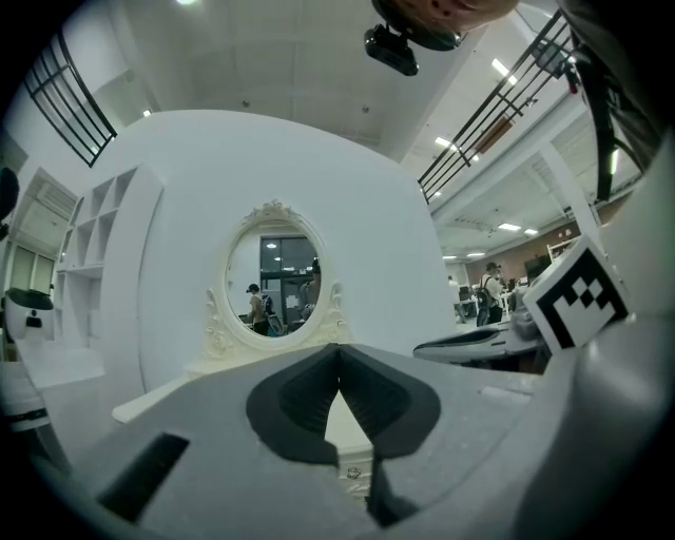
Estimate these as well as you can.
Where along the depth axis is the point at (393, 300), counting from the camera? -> 757 millimetres
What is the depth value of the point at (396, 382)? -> 60 millimetres
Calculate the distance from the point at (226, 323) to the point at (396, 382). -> 731 millimetres
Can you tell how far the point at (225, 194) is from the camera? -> 734 millimetres
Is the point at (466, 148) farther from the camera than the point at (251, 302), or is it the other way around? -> the point at (466, 148)
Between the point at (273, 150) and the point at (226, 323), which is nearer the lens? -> the point at (226, 323)
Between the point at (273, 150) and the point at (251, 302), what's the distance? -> 963 millimetres
